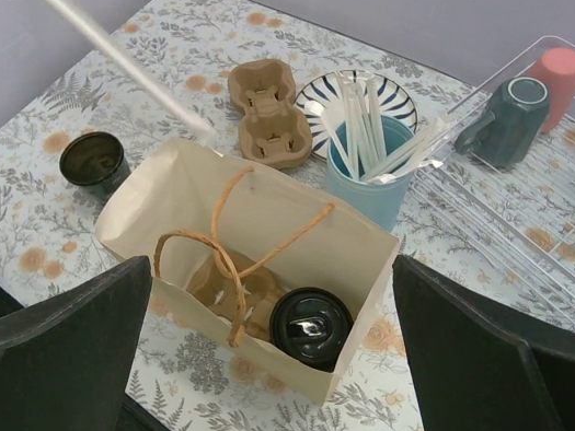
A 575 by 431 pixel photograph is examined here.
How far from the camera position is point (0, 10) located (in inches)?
27.33

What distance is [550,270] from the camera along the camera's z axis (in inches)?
22.89

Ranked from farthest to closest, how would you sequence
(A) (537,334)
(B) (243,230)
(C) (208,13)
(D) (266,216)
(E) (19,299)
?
(C) (208,13), (E) (19,299), (B) (243,230), (D) (266,216), (A) (537,334)

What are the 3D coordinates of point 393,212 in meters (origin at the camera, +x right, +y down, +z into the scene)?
(0.136, -0.004, 0.558)

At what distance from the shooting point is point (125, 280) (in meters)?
0.123

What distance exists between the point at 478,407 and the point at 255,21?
2.906 ft

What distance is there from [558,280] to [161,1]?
893 mm

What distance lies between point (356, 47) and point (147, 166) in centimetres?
57.5

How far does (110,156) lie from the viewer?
0.610 meters

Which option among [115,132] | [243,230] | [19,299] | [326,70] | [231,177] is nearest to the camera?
[231,177]

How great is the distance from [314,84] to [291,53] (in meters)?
0.108

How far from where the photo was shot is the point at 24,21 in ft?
2.411

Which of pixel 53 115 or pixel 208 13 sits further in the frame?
pixel 208 13

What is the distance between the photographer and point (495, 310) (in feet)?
0.317

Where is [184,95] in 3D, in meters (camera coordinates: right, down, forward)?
(-0.186, -0.216, 0.765)

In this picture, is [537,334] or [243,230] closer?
[537,334]

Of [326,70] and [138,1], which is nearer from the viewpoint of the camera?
[326,70]

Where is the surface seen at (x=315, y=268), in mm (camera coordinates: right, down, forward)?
(29, 55, 450)

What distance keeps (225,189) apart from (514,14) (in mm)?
549

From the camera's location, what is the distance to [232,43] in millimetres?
827

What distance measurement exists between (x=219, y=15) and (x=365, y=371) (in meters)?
0.728

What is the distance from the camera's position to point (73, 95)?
2.563 ft

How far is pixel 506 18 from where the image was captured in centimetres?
65.3
